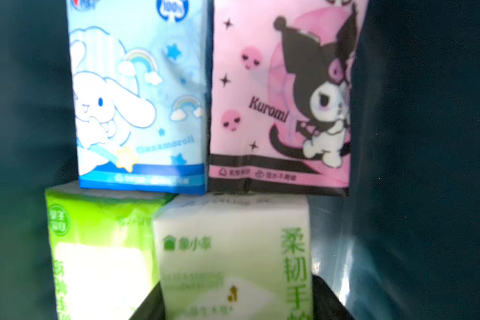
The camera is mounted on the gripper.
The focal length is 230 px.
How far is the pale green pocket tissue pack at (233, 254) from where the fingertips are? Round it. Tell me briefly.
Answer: That's about 3 centimetres.
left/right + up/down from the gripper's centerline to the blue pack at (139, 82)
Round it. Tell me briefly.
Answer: Adjust 4 centimetres to the left and 7 centimetres up.
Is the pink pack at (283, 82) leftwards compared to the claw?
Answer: No.
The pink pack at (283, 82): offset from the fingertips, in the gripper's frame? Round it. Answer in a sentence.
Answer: Shift 1 centimetre to the right, 7 centimetres up and 2 centimetres forward.
